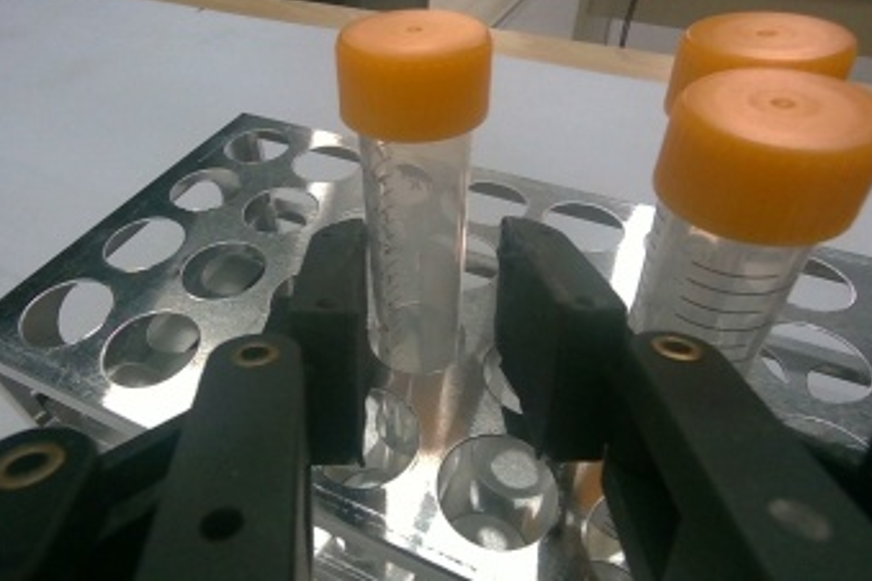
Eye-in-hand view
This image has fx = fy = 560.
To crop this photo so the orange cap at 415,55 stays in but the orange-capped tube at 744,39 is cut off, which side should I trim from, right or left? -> Right
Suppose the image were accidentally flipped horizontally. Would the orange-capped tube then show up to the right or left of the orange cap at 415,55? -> Left
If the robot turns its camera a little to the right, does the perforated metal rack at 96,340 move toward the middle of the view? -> No
